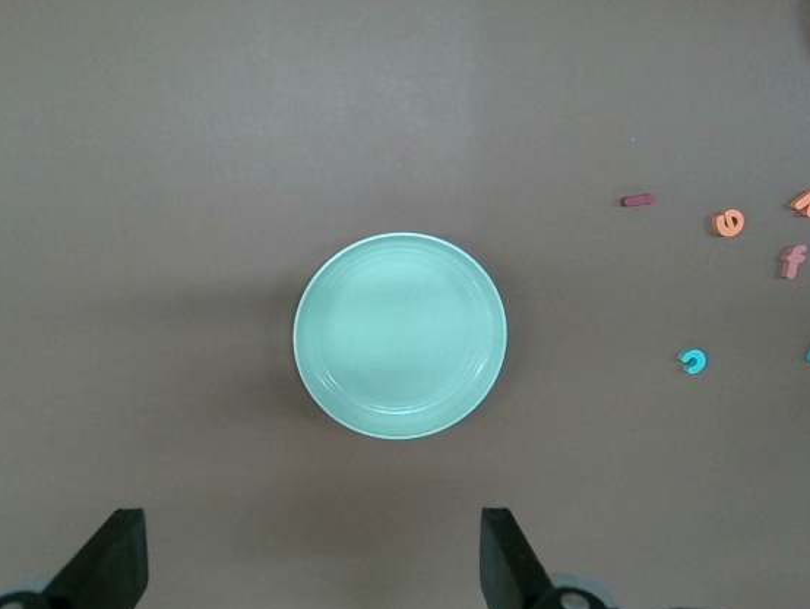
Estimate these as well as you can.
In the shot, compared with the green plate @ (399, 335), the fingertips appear lower.
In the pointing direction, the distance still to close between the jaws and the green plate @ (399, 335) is 0.379 m.
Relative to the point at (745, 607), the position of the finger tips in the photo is higher.
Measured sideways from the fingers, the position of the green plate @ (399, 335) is 0.056 m to the right.
